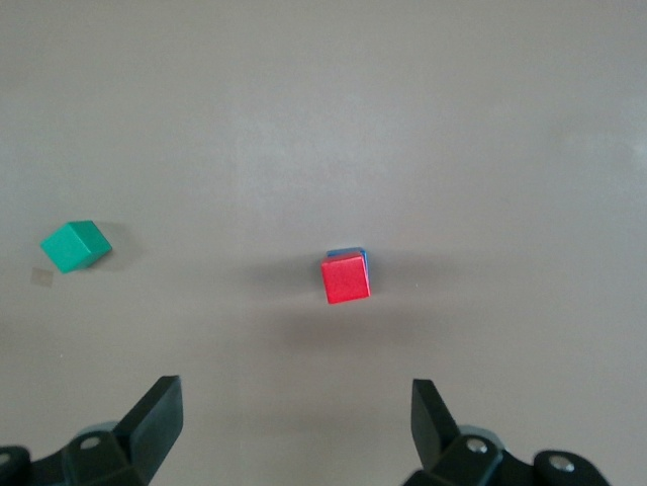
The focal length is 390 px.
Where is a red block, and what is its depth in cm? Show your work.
Position in the image: (346, 278)
Edge pixels: (340, 255), (350, 300)
Span in the image = √((350 − 340)² + (300 − 255)²) = 46 px
True span ≈ 5.2 cm
Depth = focal length × true span ÷ span in the image = 390 × 5.2 ÷ 46 = 44.1 cm
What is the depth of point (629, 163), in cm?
52.9
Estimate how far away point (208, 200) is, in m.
0.535
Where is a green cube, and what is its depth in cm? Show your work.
Position in the image: (76, 246)
Edge pixels: (62, 227), (90, 265)
Span in the image = √((90 − 62)² + (265 − 227)²) = 47 px
True span ≈ 6.2 cm
Depth = focal length × true span ÷ span in the image = 390 × 6.2 ÷ 47 = 51.4 cm
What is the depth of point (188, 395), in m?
0.565
